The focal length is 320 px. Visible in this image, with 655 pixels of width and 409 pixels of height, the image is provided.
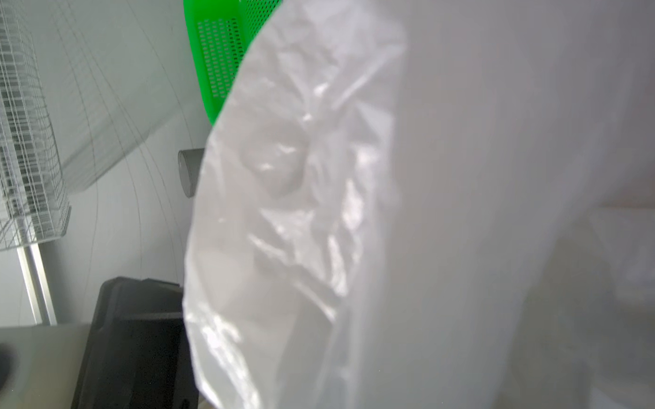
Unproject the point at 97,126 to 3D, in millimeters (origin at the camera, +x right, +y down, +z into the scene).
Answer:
(-438, -139, 549)

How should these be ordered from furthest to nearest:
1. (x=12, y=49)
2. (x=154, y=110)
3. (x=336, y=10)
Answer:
(x=154, y=110), (x=12, y=49), (x=336, y=10)

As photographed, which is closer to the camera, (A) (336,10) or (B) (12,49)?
(A) (336,10)

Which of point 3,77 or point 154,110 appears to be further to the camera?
point 154,110

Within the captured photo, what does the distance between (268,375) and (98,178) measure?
2.200 feet

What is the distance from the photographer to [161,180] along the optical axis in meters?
0.643

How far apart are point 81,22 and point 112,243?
39.6 cm

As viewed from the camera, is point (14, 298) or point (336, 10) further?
point (14, 298)

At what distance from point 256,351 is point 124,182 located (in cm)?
66.7

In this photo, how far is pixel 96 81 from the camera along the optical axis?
530 mm

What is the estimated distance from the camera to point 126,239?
0.632 meters

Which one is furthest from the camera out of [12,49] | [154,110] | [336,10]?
[154,110]

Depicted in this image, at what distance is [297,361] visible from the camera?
2.64 inches

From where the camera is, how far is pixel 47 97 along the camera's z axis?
491mm

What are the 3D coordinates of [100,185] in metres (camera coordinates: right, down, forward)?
(-0.445, -0.035, 0.577)

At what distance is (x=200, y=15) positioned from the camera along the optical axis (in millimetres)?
513

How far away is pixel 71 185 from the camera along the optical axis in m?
0.549

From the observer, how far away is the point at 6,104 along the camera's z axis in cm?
44.4

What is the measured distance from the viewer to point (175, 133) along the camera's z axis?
637mm

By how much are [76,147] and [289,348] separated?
0.668m

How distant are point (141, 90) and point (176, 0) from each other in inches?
7.38

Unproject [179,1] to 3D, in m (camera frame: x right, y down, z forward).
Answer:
(-0.304, -0.389, 0.582)

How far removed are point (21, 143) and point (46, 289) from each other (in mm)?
255
